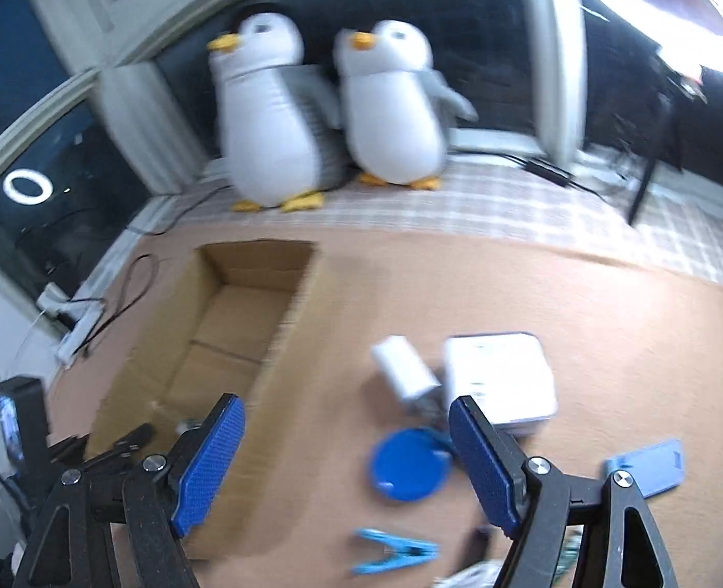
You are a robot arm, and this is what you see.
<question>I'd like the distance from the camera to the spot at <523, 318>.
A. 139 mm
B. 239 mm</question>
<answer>B</answer>
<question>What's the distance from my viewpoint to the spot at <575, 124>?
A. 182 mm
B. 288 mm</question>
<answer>B</answer>
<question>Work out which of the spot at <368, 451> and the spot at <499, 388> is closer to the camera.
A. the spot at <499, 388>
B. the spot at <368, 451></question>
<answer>A</answer>
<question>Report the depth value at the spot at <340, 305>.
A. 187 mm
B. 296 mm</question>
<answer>B</answer>
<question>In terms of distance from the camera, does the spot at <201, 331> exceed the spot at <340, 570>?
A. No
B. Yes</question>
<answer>B</answer>
